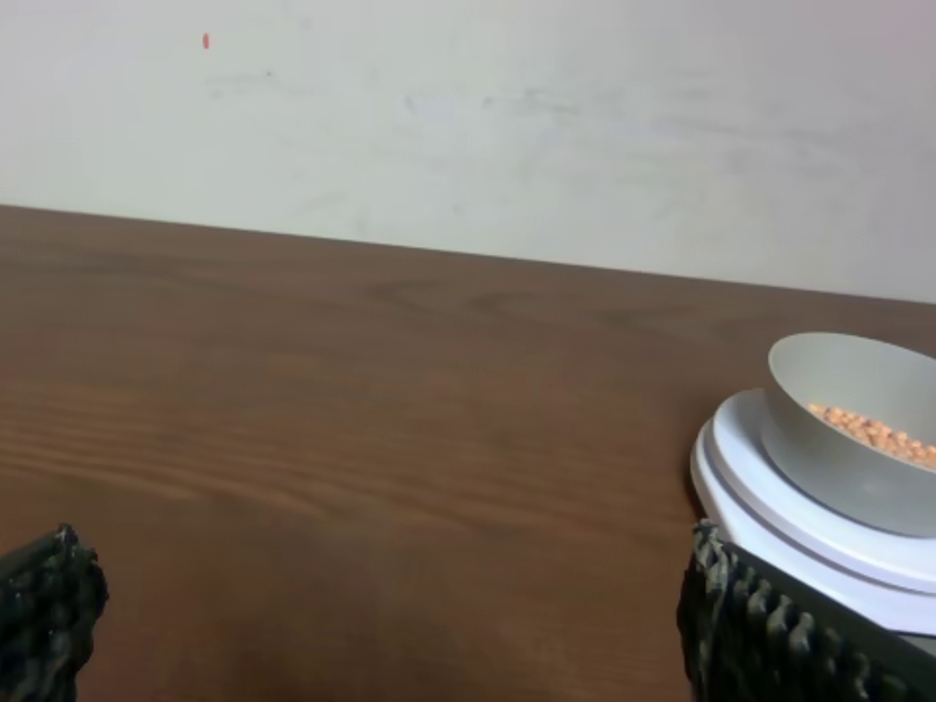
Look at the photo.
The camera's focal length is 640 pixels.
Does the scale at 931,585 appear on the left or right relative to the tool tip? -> The scale at 931,585? right.
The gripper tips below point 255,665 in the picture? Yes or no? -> No.
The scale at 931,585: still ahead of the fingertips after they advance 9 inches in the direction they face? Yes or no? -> no
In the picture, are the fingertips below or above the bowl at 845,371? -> The fingertips appear below the bowl at 845,371 in the picture.
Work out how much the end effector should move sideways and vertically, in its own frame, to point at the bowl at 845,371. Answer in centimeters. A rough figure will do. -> Go 25 centimeters to the right and 9 centimeters down.
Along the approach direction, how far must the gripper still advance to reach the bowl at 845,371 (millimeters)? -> That'd be 238 millimeters.
